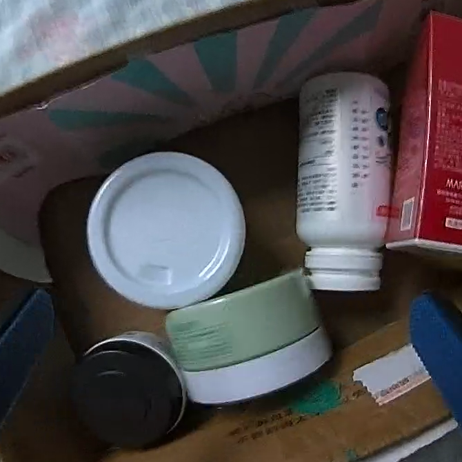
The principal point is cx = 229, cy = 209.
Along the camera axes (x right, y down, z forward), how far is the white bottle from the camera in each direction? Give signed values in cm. [5.0, 0.2, 19.2]
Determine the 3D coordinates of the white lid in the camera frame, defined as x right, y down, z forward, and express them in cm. [1.1, 7.9, 15.5]
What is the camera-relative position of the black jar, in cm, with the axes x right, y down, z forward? [-4.6, 9.7, 16.9]
